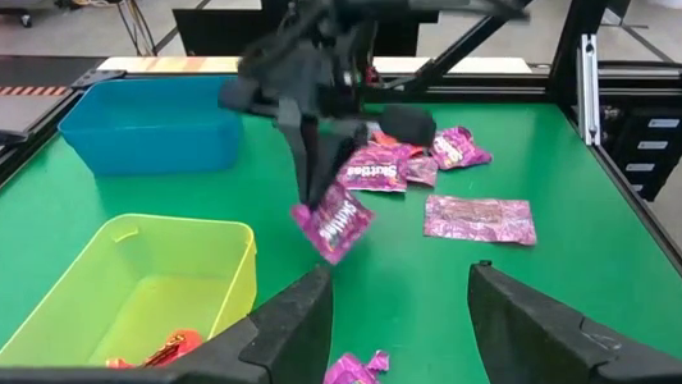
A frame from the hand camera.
> What left/right and up/down correction puts the yellow-green bin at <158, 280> dead ahead of the jaws?
a. right 19.5 cm, up 13.1 cm
b. left 19.5 cm, down 13.1 cm
c. left 19.5 cm, up 13.1 cm
d. right 19.5 cm, down 13.1 cm
b.
> In which lateral direction, left or right, does the magenta packet at <486, 219> sit relative to the gripper?
a. left
b. right
b.
> Q: how far are the fingertips from the reddish-pink packet at <333, 225>?
a. 14.2 cm
b. 7.8 cm
c. 25.9 cm
c.
> How far ahead, along the approach direction, is the yellow-green bin from the gripper fingers?
a. 5.3 cm
b. 11.0 cm
c. 22.7 cm
c.
